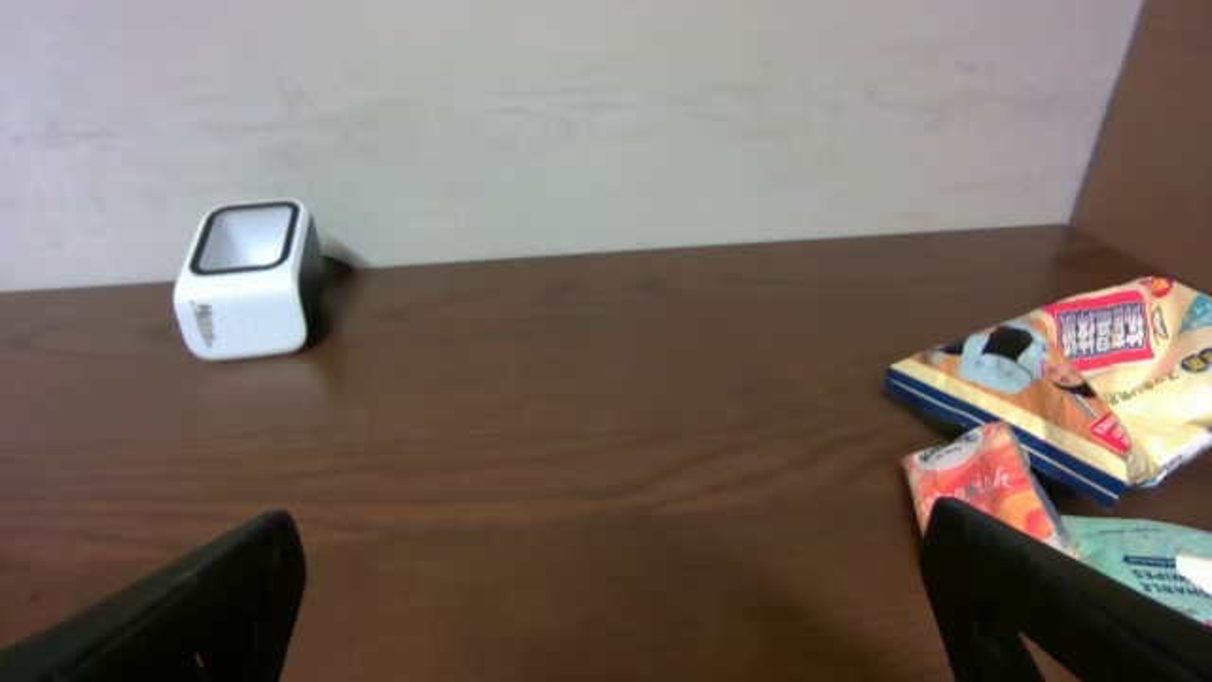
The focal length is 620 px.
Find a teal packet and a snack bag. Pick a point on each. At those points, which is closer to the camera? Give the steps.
Teal packet: at (1129, 548), depth ≈ 26.4 cm
Snack bag: at (1025, 370), depth ≈ 33.1 cm
Comparison: 26.4 < 33.1
Closer: teal packet
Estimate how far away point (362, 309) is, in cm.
52.5
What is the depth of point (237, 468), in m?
0.36
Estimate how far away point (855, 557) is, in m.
0.29
